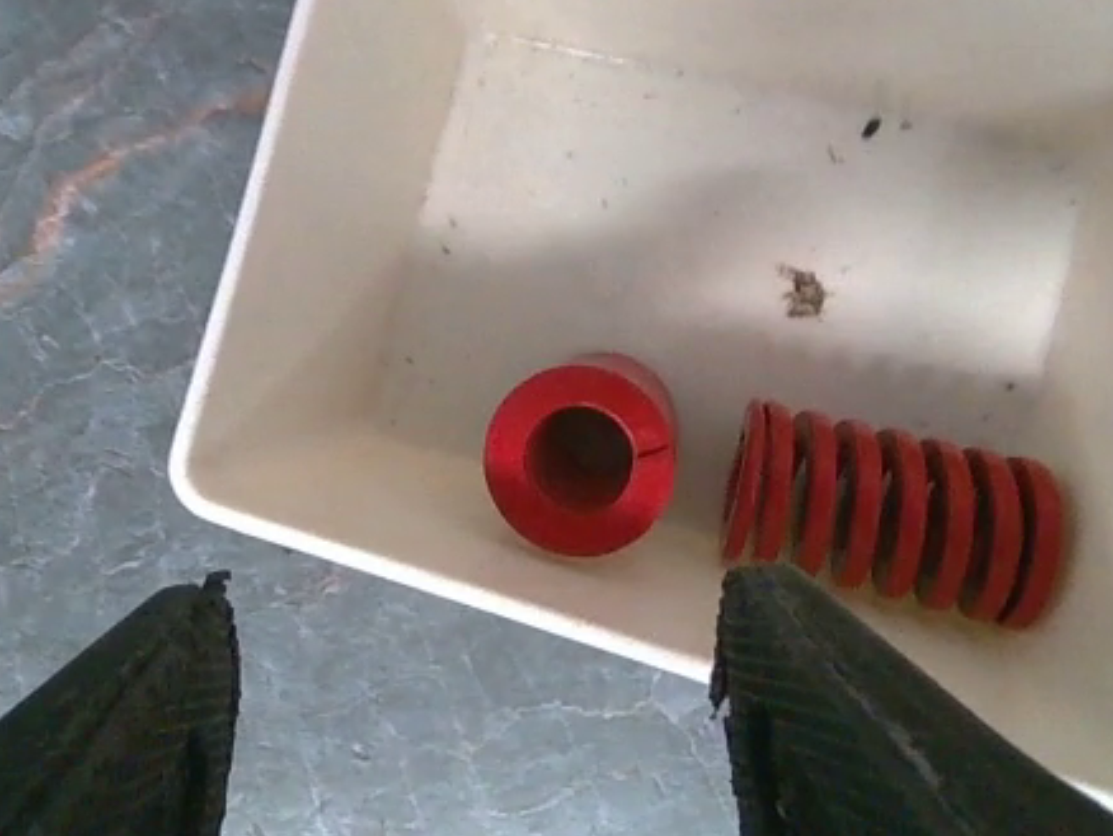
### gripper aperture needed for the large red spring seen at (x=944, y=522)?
Close to 1.1 in.

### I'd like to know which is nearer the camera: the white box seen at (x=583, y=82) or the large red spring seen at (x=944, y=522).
I'd say the large red spring.

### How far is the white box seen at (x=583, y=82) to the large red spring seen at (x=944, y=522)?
That's roughly 4.3 in.

